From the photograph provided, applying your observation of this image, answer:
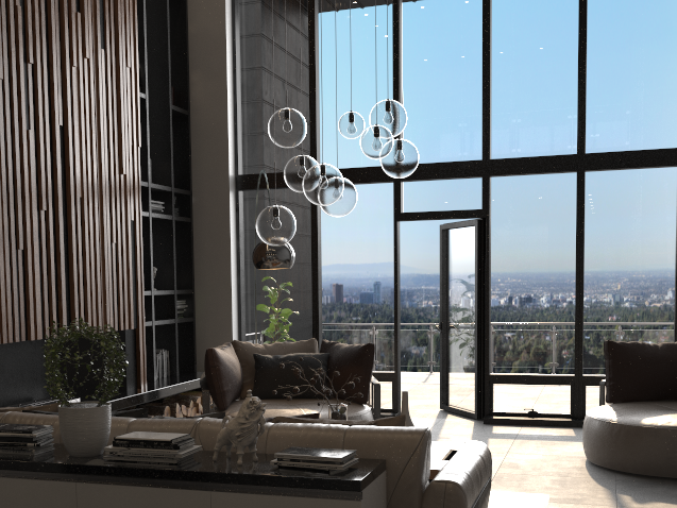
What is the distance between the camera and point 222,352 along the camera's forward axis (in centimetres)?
745

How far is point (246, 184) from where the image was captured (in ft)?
32.2

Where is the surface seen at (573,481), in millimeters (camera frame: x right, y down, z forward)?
(1601, 1557, 6357)

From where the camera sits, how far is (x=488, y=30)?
9.18 metres

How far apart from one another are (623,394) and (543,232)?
214cm

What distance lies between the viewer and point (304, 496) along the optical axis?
3248 mm

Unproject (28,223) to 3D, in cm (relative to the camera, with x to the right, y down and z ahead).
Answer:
(-223, -22, 660)

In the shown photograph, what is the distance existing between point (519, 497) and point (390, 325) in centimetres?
378

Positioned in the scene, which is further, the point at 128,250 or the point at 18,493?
the point at 128,250

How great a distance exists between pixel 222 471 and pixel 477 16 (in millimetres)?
6913

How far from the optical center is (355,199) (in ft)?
18.5

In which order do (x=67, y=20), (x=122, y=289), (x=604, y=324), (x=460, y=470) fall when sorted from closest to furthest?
1. (x=460, y=470)
2. (x=67, y=20)
3. (x=122, y=289)
4. (x=604, y=324)

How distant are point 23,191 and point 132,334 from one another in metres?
1.97

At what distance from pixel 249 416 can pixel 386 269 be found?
20.0ft

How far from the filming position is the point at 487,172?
9152 millimetres

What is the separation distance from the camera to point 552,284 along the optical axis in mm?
9062

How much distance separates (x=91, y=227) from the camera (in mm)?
7463

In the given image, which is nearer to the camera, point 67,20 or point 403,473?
point 403,473

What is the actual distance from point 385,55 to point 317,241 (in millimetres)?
1935

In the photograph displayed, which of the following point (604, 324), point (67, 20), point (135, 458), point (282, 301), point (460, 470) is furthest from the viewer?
point (282, 301)

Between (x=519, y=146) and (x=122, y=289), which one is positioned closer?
(x=122, y=289)

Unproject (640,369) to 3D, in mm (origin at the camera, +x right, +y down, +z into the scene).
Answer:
(2350, 912, 7428)

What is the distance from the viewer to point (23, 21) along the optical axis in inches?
265
